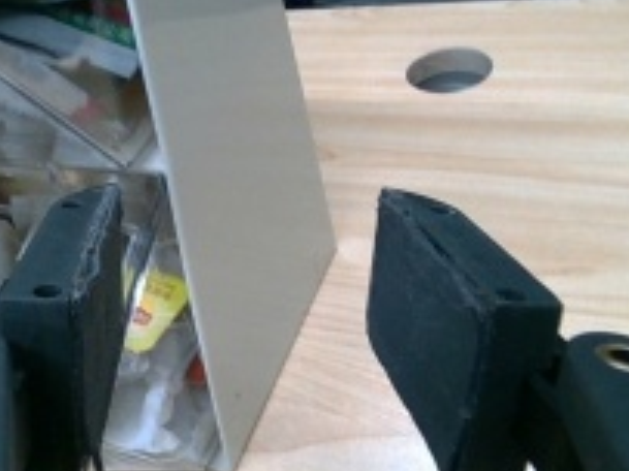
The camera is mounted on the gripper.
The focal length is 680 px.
d_depth(the point at (469, 32), the point at (339, 240)):
11.4 cm
the point at (175, 97) z-depth:
19.0 cm
depth reading for the point at (305, 252):
30.1 cm
depth at the point at (605, 249):
31.2 cm
lens-to-point at (252, 13) distance:
22.8 cm
estimated depth of the point at (382, 94):
42.4 cm
